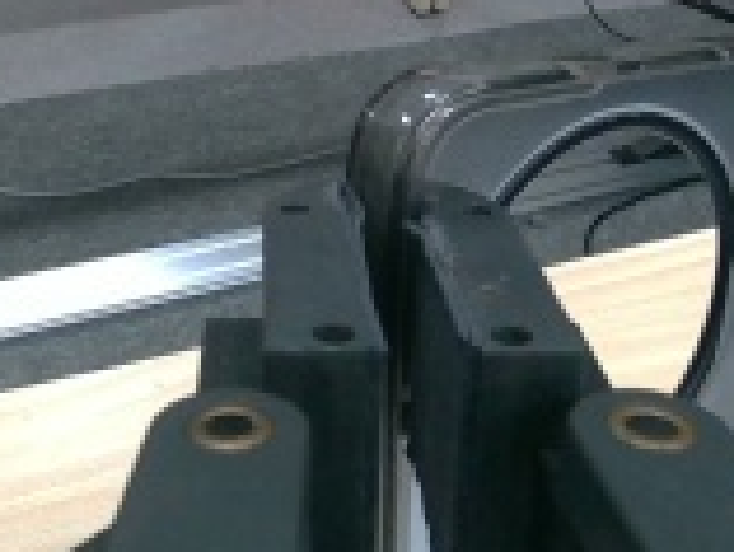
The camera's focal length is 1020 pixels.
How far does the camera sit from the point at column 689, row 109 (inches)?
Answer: 6
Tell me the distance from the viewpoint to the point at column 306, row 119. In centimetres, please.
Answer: 153
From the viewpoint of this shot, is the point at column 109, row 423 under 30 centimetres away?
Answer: Nope
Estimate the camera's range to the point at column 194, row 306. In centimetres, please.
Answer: 125
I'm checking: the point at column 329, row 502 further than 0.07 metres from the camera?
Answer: Yep
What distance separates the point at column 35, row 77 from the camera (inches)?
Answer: 61
